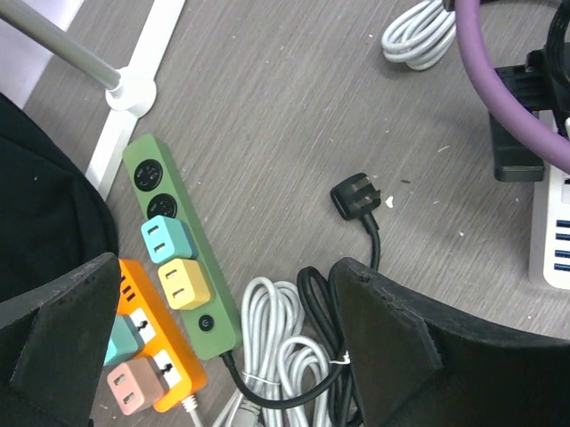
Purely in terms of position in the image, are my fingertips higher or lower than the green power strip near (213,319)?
higher

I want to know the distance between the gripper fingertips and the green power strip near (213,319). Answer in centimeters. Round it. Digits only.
22

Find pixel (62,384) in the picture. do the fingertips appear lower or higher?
higher

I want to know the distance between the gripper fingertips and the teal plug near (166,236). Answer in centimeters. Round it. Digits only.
20

